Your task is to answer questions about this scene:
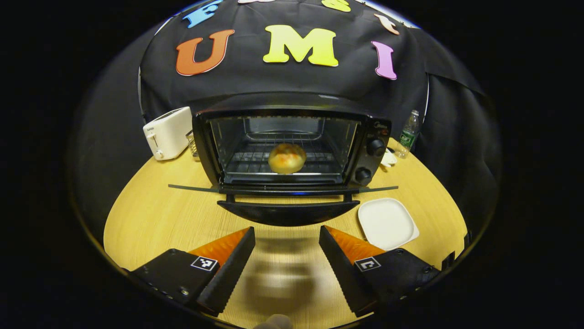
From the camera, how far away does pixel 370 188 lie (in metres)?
0.30

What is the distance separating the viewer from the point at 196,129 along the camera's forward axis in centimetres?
18.7

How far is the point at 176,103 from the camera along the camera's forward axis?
0.47 m

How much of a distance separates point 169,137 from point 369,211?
22.46 inches

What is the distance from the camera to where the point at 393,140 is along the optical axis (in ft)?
1.83

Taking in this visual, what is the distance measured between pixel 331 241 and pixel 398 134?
917mm

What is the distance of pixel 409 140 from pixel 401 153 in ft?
0.24

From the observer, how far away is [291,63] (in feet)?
1.48

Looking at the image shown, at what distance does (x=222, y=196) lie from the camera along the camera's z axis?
28.1cm

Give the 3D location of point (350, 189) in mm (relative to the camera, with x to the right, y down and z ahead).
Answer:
(122, 51, 273)

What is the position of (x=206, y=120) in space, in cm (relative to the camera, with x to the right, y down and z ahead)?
(-12.7, -8.1, 18.6)

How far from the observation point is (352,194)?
0.29 meters

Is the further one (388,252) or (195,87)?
(195,87)

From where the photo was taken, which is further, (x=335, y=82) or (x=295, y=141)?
(x=335, y=82)

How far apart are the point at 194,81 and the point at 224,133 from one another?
49.0 cm

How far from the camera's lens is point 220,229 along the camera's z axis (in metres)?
0.22

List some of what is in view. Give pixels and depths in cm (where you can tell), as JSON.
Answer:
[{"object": "white plate", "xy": [388, 223], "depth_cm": 22.1}, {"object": "glass door", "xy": [283, 188]}, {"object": "light wooden round table", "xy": [154, 219]}, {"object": "electric oven", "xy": [292, 102]}, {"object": "white toaster", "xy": [168, 133], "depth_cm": 31.3}, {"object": "water bottle", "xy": [409, 134]}]

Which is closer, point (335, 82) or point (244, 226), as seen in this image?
point (244, 226)
